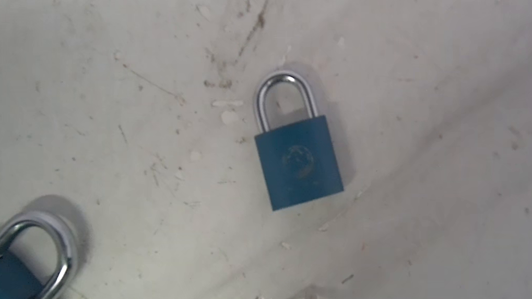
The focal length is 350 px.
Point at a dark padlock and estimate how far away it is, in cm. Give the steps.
Location: (298, 159)
Opposite edges: (275, 73), (308, 200)
Size in pixels = sqrt((308 - 275)^2 + (200 - 73)^2) = 131 px
Physical size: about 4.1 cm
Distance from the camera = focal length * physical size / size in pixels = 350 * 4.1 / 131 = 11.0 cm
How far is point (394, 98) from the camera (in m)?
0.12
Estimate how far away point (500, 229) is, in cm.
11.7
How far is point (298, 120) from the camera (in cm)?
11.4
